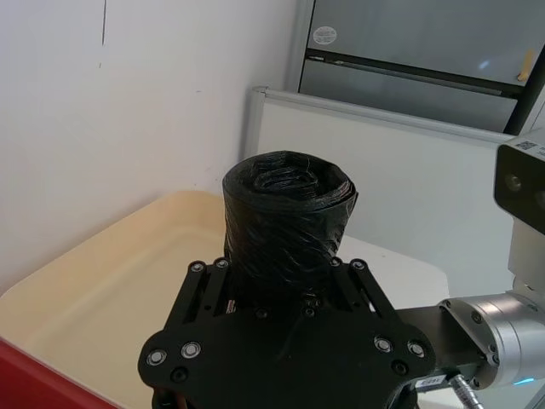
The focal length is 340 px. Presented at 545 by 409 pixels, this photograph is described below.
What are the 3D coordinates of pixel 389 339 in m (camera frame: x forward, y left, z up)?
(0.105, -0.037, -0.041)

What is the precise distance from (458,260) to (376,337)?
0.842 m

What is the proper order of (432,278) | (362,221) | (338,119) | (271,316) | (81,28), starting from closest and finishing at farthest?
(271,316) < (81,28) < (432,278) < (338,119) < (362,221)

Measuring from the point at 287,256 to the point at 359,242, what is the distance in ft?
1.916

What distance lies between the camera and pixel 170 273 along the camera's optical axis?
50.9cm

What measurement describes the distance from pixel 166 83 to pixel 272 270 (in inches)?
18.73

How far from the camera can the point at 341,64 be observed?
40.07 inches

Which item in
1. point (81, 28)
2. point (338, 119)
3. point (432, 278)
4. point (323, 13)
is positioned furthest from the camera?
point (323, 13)

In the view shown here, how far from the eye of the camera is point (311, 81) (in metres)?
1.061

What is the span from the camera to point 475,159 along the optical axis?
726 millimetres

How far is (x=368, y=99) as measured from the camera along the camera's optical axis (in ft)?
3.389

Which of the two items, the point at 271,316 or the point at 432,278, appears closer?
the point at 271,316

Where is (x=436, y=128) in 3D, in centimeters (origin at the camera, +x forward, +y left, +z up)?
(72.5, -35.5, 17.4)

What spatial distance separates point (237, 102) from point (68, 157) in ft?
1.440

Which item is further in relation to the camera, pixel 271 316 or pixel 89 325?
pixel 89 325

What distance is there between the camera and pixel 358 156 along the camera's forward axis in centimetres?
79.9

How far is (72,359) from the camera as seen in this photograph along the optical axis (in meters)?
0.365

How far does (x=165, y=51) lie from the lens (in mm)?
494

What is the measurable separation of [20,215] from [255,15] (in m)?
0.595

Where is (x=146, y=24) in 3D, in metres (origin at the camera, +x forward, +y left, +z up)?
(0.442, 0.168, 0.245)

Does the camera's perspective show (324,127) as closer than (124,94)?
No

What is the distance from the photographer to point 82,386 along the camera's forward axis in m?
0.270

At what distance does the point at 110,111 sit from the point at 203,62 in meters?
0.223
